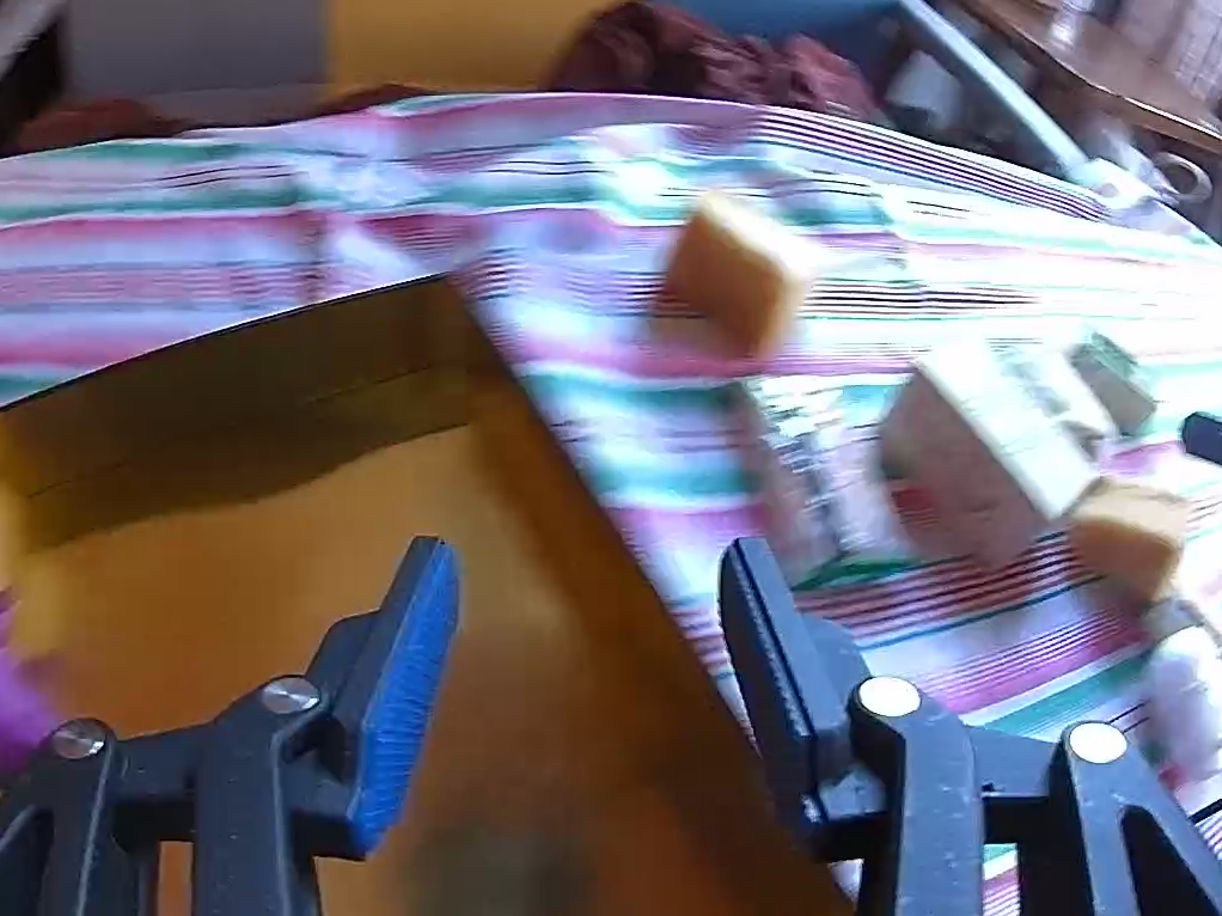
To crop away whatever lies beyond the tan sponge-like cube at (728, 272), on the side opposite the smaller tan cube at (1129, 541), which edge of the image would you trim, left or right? Left.
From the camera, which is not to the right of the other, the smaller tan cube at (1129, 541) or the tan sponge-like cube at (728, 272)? The tan sponge-like cube.
